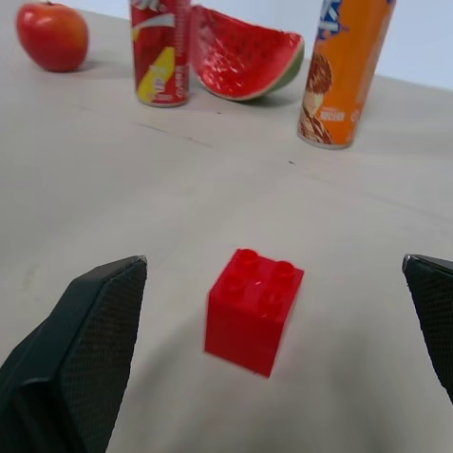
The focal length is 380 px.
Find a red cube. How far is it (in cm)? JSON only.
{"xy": [255, 311], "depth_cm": 13.7}
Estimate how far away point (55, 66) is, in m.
0.42
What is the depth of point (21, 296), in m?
0.17
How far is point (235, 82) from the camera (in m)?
0.40
